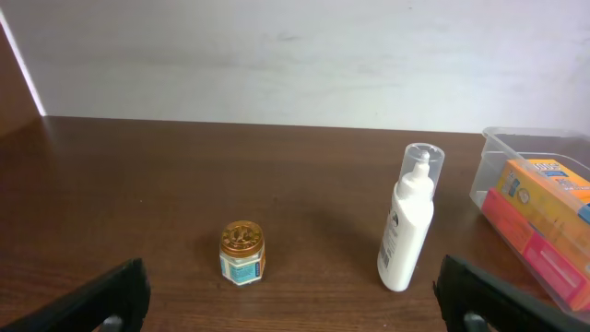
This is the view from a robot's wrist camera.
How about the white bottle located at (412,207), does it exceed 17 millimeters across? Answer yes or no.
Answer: yes
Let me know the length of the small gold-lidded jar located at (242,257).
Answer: about 60 millimeters
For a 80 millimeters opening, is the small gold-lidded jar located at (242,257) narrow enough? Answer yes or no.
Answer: yes
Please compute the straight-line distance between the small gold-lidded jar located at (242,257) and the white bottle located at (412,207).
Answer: about 151 millimeters
